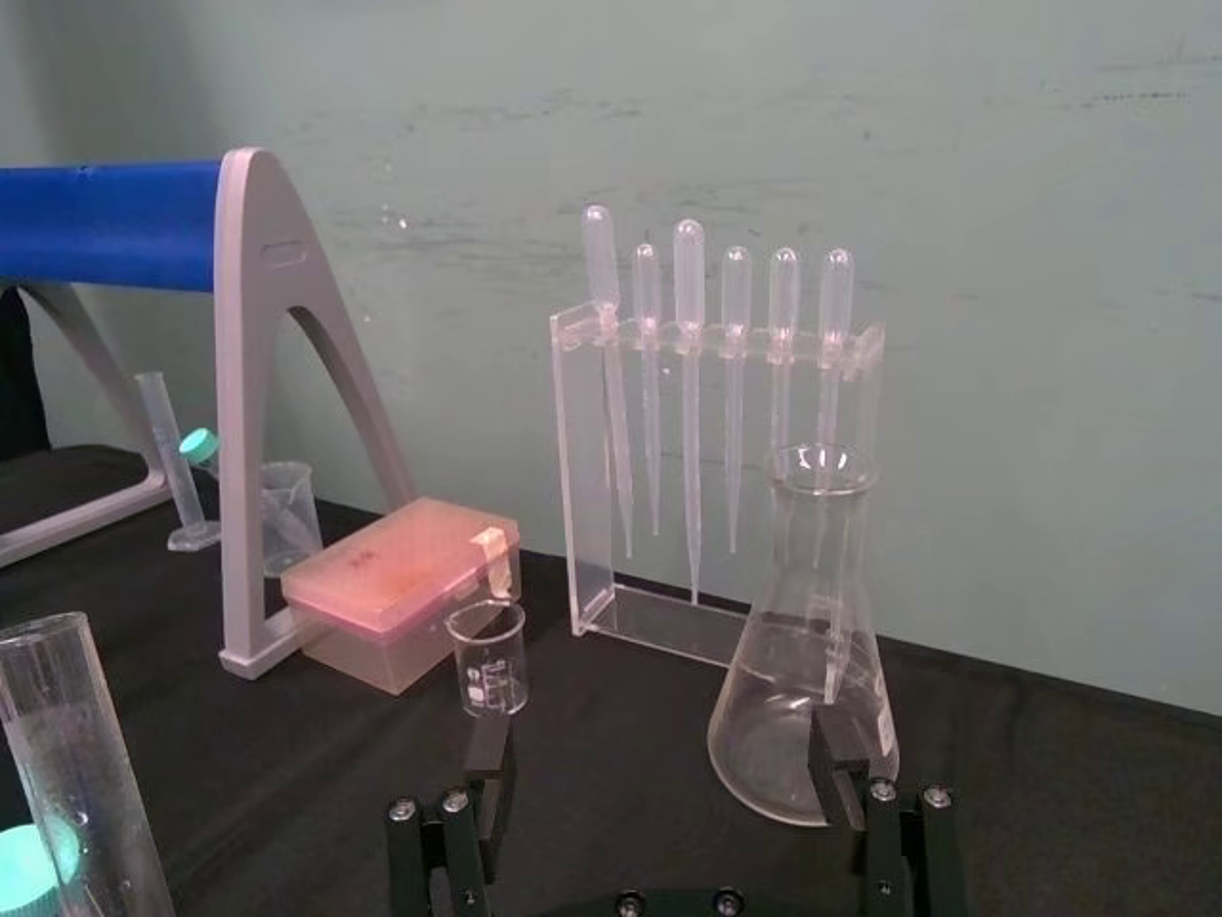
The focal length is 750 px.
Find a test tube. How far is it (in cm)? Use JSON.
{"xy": [197, 533], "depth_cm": 57.3}
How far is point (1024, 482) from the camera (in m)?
0.60
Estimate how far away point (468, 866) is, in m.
0.14
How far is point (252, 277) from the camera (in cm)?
38.2
